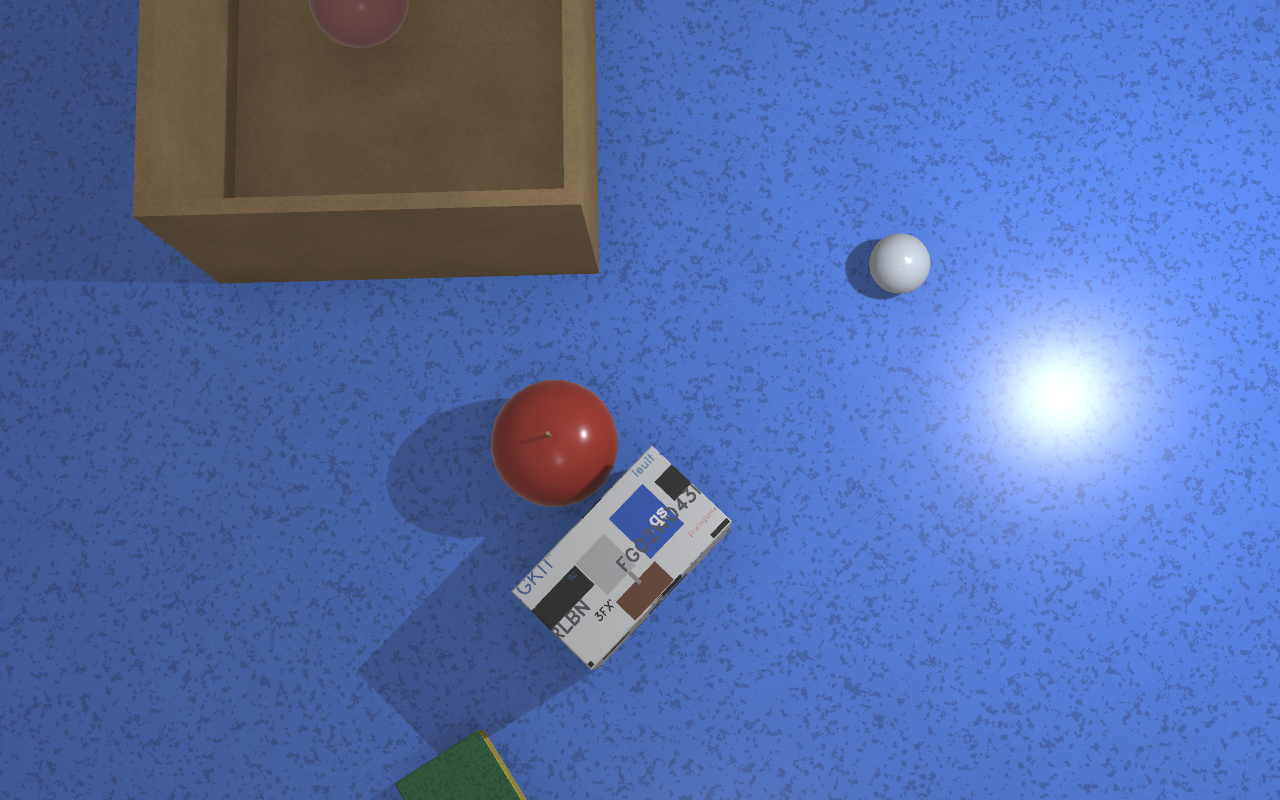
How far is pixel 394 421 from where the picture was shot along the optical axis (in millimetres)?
1066

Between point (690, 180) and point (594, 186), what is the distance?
7.6cm

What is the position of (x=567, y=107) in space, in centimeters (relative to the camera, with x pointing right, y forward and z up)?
(-4.2, 91.9, 16.9)

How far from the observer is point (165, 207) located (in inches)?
36.14

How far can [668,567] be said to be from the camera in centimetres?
96.2

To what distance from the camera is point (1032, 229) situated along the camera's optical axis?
1.07 m

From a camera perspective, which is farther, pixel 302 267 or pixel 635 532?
pixel 302 267

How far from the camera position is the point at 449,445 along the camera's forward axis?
1062 mm

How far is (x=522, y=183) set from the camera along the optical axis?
3.562ft

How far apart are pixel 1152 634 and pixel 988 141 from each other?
0.35 meters

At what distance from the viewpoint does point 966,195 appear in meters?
1.08

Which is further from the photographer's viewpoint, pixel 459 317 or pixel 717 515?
pixel 459 317

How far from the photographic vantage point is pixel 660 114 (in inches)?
43.03

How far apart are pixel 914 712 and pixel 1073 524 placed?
0.530ft

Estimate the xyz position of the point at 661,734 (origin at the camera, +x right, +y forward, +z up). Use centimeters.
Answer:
(1.4, 102.8, -21.7)

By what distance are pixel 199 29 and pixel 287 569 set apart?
356 millimetres

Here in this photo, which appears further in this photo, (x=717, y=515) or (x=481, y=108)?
(x=481, y=108)
